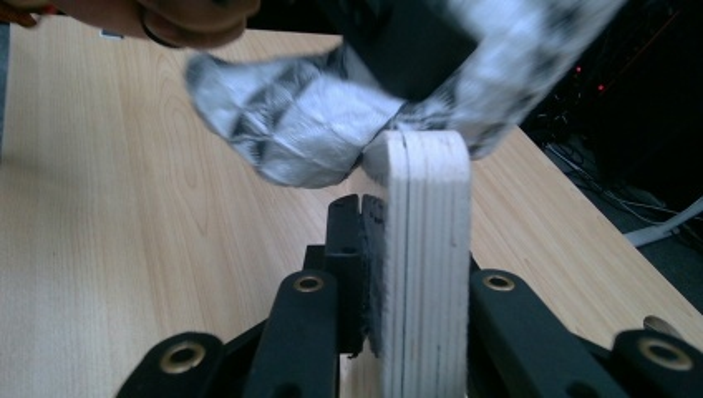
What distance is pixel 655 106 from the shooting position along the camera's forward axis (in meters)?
1.381

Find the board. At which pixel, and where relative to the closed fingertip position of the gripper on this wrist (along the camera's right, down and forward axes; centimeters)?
(425, 249), offset (0.3, 0.2, -5.4)

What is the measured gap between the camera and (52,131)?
29.4 cm

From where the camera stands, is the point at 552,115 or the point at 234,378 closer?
the point at 234,378

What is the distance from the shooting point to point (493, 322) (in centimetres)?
6.1

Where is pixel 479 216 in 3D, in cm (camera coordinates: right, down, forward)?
(13.9, 1.9, 38.9)

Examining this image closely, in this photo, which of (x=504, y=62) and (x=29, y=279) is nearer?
(x=504, y=62)

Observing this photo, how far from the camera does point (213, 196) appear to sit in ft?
0.989

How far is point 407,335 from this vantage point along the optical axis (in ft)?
0.194

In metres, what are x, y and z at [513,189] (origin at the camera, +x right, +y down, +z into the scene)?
(0.197, -0.011, 0.436)

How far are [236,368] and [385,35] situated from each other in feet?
0.255

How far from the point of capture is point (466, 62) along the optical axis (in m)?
0.082

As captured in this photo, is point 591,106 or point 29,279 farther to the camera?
point 591,106

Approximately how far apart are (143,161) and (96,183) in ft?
0.126

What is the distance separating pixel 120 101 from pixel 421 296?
0.375 m

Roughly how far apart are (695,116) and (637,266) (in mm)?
1189

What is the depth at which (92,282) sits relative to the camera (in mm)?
232

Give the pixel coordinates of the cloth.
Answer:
(290, 116)

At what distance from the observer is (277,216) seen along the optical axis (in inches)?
12.18
